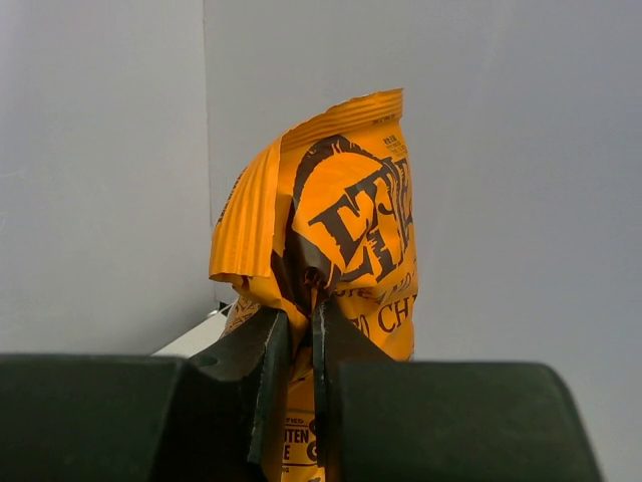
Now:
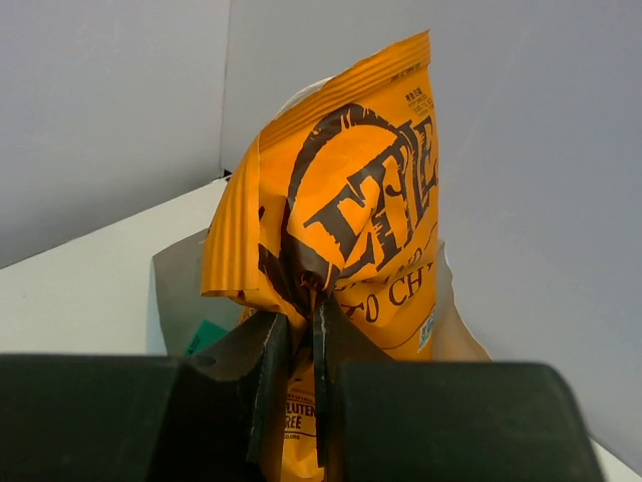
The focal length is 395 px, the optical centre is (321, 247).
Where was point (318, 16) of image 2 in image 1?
hidden
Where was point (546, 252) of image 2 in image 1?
[524, 350]
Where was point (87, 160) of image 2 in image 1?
[93, 323]
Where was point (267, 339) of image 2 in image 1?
on the gripper
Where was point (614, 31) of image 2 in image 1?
[521, 167]
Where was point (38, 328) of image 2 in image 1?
out of view
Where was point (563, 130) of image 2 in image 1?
[506, 244]
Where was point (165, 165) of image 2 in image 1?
[164, 311]
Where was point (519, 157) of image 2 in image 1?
[476, 269]
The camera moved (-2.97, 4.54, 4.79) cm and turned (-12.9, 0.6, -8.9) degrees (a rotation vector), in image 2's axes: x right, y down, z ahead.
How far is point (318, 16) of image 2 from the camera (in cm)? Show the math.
Match in image 1: hidden, so can't triangulate
Estimated depth ≈ 48.4 cm
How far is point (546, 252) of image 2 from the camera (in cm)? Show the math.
Match in image 1: (524, 350)
Lens distortion: small
With the camera's turn undone = (524, 350) rotated by (12.9, -0.6, 8.9) degrees = (500, 287)
Parallax in x = 500 - 546 = -46 px
Pixels from centre = 500 - 321 = 179 px
Depth = (focal length · move right - pixels from centre · move ahead) / parallax = (395 · (-2.97) - 179 · 4.79) / (-46) = (-1173.15 - 857.41) / (-46) = -2030.56 / (-46) = 44.1 cm
